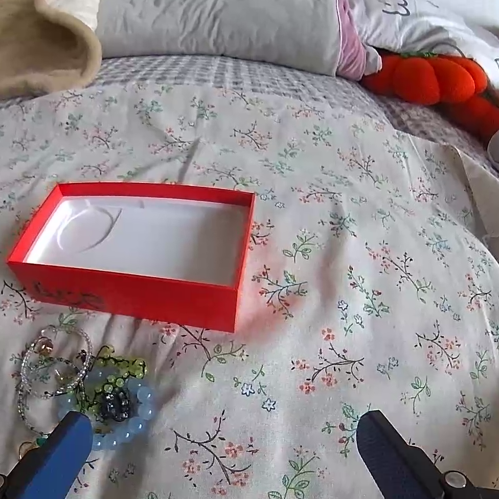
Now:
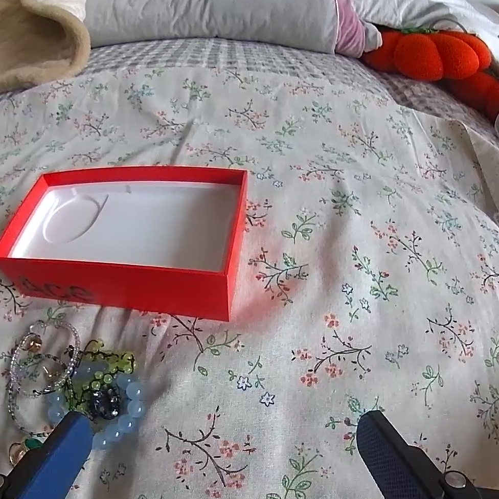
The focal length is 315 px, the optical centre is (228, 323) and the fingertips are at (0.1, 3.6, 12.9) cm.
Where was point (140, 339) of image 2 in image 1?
[151, 346]
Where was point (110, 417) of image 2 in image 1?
[120, 419]
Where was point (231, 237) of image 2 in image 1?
[241, 255]
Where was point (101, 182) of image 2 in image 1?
[115, 195]
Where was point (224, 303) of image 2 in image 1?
[231, 316]
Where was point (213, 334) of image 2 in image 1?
[220, 344]
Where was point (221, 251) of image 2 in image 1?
[230, 267]
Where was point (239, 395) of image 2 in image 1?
[243, 401]
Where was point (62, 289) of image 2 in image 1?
[74, 296]
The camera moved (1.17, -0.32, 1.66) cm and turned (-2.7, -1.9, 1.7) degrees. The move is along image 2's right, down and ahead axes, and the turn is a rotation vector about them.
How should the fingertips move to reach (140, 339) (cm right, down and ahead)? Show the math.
In image 1: (151, 346)
Lens distortion: small
With the camera's turn undone = (151, 346) rotated by (2.7, 1.9, -1.7) degrees = (163, 333)
Disparity in x = 163 - 140 = 23 px
Pixels from centre = 163 - 228 = -65 px
Depth = (focal length * move right - pixels from centre * move ahead) / disparity = (315 * 1.17 - (-65) * 1.66) / 23 = (368.55 - (-107.9)) / 23 = 476.45 / 23 = 20.7 cm
Right of the camera = (x - centre x) * depth / focal length = (140 - 228) * 20.7 / 315 = -5.8 cm
Down from the camera = (y - centre y) * depth / focal length = (339 - 323) * 20.7 / 315 = 1.1 cm
Offset = (right, down, depth) - fingertips = (-5.8, 1.1, 20.7) - (0.1, 3.6, 12.9) = (-5.9, -2.5, 7.8) cm
Between the fingers? no
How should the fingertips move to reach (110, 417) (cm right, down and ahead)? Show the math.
In image 1: (120, 419)
Lens distortion: too large to triangulate
Depth by eye ≈ 18.7 cm
Right of the camera ≈ -7.6 cm
Down from the camera ≈ 6.1 cm
Offset = (right, down, depth) - fingertips = (-7.6, 6.1, 18.7) - (0.1, 3.6, 12.9) = (-7.7, 2.5, 5.8) cm
Between the fingers? no
